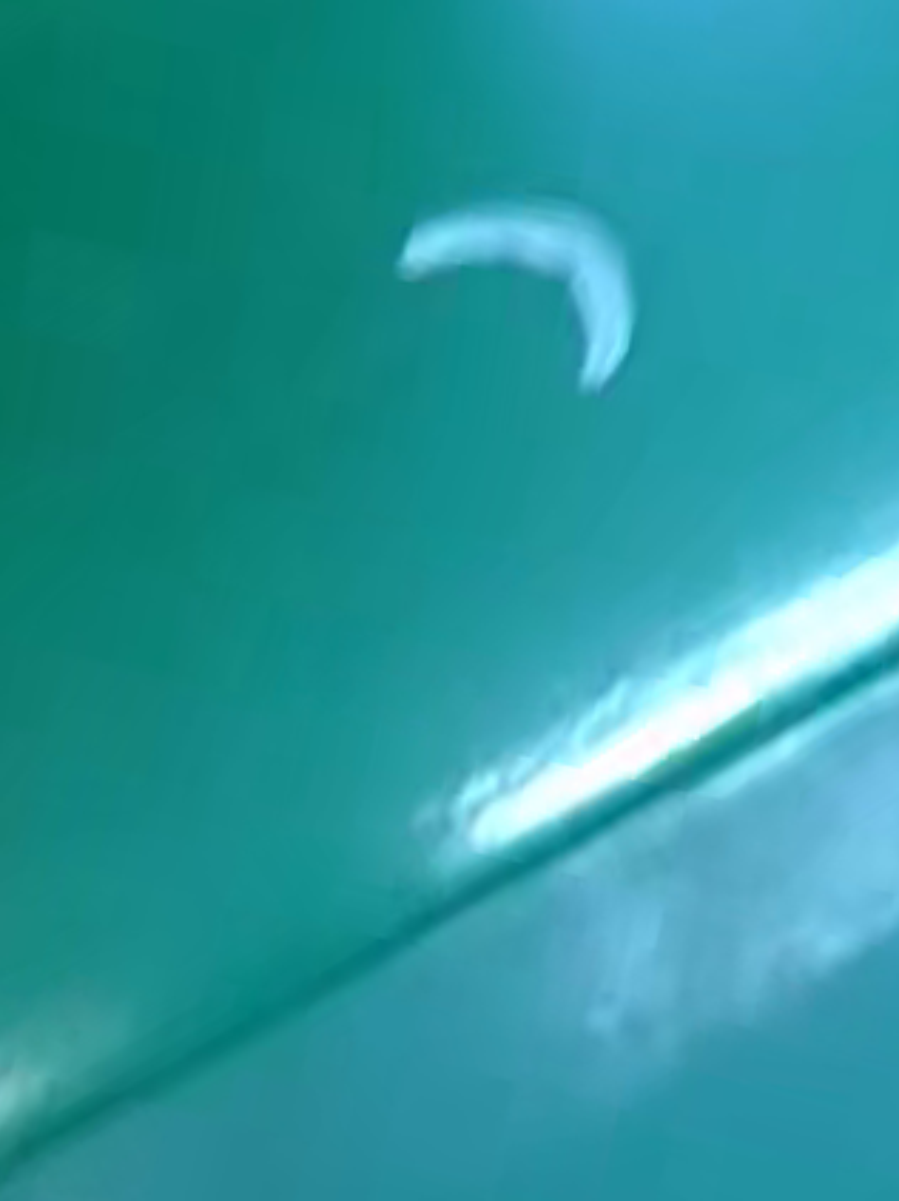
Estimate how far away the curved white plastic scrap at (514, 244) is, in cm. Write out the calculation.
Edges: (415, 224), (628, 355)
Physical size ≈ 6.6 cm
Apparent size = sqrt((628 - 415)^2 + (355 - 224)^2) = 250 px
Focal length ≈ 2020 px
Depth = focal length * physical size / apparent size = 2020 * 6.6 / 250 = 53.3 cm
